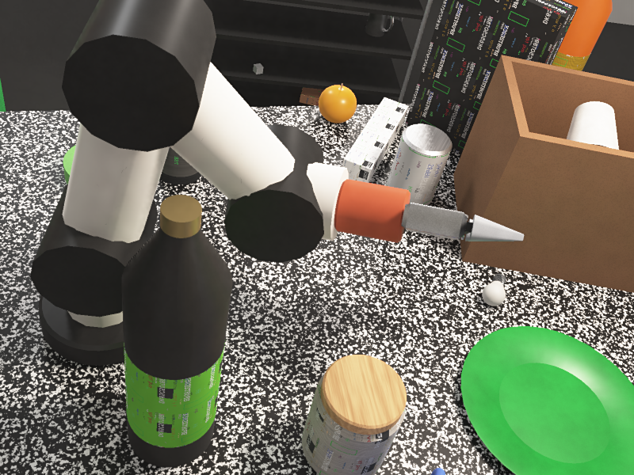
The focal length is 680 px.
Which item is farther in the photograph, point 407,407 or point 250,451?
point 407,407

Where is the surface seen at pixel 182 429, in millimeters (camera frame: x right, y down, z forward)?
(-125, 179, 633)

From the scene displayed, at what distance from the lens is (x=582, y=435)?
0.786 m

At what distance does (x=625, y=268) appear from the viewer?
0.953 metres

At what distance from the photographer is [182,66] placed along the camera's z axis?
0.500 meters

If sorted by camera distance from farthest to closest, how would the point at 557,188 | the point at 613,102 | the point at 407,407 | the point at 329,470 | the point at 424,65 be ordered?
the point at 424,65 → the point at 613,102 → the point at 557,188 → the point at 407,407 → the point at 329,470

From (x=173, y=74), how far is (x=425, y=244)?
0.560 metres

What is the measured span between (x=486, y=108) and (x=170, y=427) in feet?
2.096

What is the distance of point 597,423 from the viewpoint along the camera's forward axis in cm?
80.3

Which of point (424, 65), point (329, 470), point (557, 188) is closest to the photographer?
point (329, 470)

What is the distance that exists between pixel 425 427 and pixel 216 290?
0.351 meters

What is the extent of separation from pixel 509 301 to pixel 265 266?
0.334 metres

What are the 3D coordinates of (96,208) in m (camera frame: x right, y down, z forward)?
(-0.201, -0.026, 0.621)

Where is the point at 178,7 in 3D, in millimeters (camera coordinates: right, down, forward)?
(-110, -182, 540)

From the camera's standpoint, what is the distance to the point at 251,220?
27.31 inches

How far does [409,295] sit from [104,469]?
1.422ft

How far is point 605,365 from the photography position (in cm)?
85.8

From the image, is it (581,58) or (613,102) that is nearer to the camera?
(613,102)

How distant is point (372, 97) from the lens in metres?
2.811

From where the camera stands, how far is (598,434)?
2.598 ft

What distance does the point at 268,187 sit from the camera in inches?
26.29

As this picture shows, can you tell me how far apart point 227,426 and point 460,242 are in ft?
1.482
